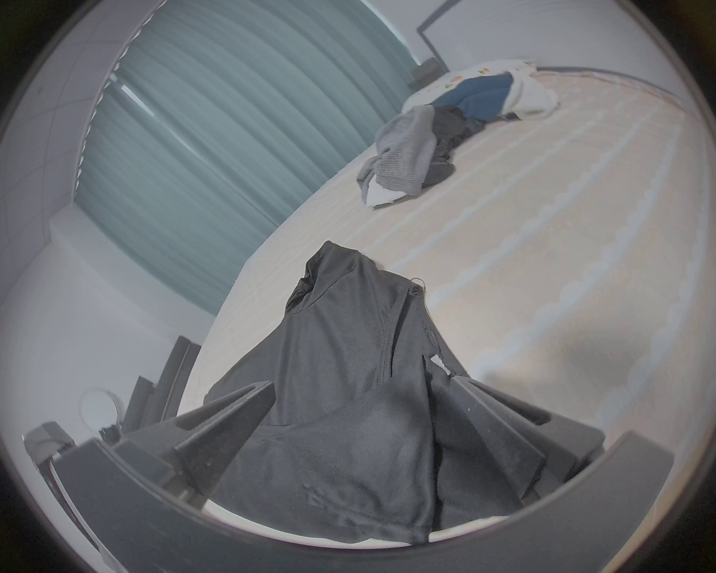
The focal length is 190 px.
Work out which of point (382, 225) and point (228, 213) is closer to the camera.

Point (382, 225).

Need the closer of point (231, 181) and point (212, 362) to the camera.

Point (212, 362).

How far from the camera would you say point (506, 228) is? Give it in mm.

Roughly 168 millimeters.

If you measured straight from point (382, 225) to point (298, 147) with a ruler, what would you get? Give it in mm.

Roughly 1358 millimeters.

